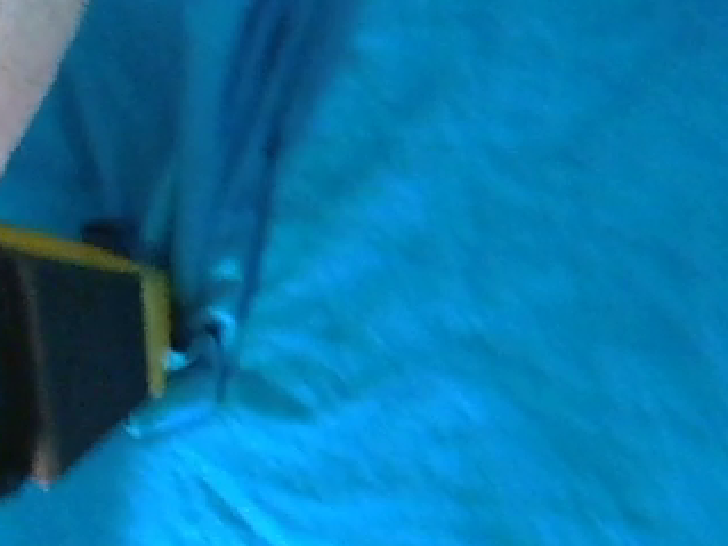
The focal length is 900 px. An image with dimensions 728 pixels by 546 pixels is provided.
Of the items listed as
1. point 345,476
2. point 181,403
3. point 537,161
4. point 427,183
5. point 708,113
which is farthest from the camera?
point 181,403

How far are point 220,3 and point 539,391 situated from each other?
13.0 cm

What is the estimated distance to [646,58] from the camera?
0.541ft

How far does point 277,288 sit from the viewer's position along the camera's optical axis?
24.5 centimetres

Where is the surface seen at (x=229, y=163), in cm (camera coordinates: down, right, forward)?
(-2.8, -3.5, 24.5)

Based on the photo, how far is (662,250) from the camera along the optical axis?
0.166 meters

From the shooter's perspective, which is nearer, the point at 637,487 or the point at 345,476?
the point at 637,487

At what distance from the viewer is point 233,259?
25.4cm

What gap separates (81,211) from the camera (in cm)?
30.7

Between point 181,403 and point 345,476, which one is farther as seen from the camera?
point 181,403

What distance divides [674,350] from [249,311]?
5.02 inches

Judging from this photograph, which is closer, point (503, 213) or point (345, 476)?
point (503, 213)

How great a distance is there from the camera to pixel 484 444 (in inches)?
7.91

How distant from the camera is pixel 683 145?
0.530 feet

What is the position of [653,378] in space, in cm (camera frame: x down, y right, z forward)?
(2.0, 5.6, 17.0)

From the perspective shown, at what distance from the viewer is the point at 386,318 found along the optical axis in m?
0.218

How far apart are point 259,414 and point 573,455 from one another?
10.5 cm

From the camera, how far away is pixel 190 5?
0.252 metres

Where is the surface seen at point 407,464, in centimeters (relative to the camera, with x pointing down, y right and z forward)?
(4.8, 1.1, 21.9)

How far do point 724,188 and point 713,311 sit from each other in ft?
0.073

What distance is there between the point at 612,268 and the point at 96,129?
18.5 centimetres

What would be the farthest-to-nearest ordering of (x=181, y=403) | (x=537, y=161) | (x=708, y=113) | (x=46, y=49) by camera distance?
(x=46, y=49), (x=181, y=403), (x=537, y=161), (x=708, y=113)
